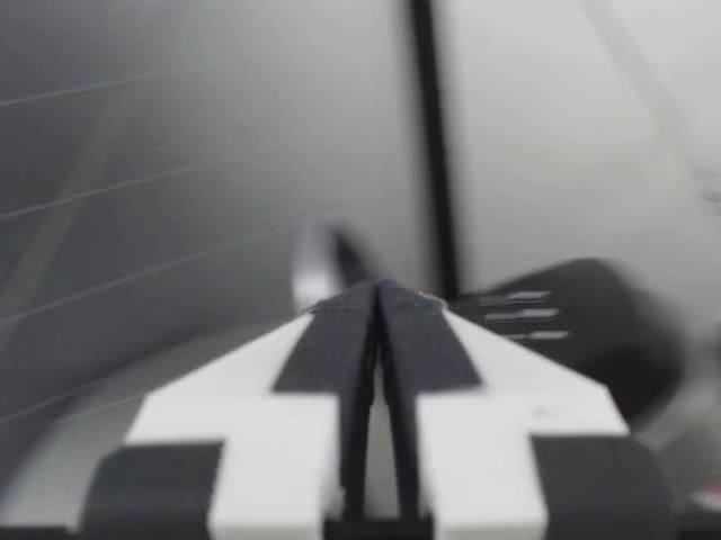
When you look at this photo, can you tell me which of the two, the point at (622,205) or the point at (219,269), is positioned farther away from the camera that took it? The point at (622,205).
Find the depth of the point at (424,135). 46.0 centimeters.
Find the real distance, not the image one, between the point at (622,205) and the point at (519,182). 11.9 centimeters.
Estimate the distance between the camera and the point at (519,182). 51.0 centimeters.
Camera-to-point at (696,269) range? 65.6 centimeters.
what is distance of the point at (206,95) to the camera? 36.5 centimeters.
